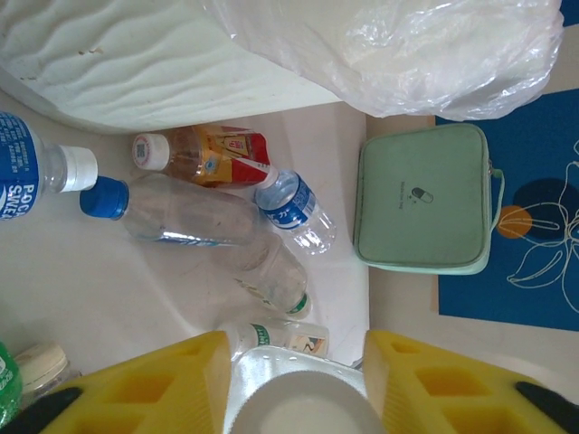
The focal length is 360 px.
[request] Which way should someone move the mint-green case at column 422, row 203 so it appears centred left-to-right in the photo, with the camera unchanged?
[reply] left
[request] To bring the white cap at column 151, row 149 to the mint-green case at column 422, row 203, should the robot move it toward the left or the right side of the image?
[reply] right
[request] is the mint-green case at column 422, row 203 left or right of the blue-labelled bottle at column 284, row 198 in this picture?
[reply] right
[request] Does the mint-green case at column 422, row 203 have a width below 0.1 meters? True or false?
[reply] false
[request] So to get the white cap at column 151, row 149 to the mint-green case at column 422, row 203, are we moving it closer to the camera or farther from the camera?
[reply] farther
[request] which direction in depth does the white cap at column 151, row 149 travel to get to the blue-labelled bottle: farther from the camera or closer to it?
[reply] farther
